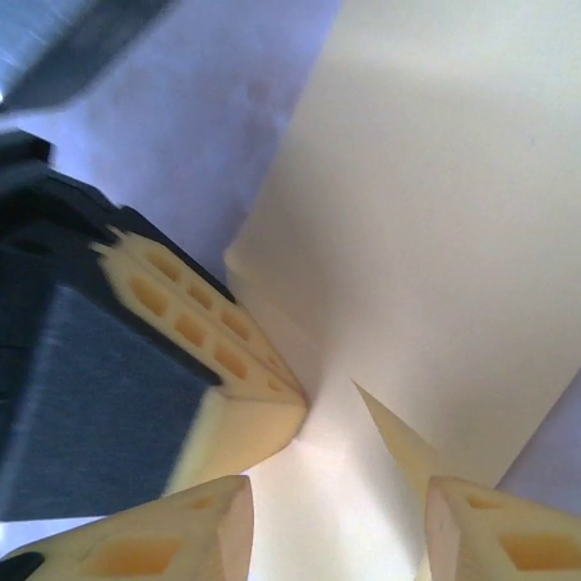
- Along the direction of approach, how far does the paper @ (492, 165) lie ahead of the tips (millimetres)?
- Looks like 43mm.
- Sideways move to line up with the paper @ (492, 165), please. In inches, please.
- For the paper @ (492, 165): 1.3in to the right.
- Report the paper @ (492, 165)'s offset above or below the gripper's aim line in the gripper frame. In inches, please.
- Go 2.1in up.
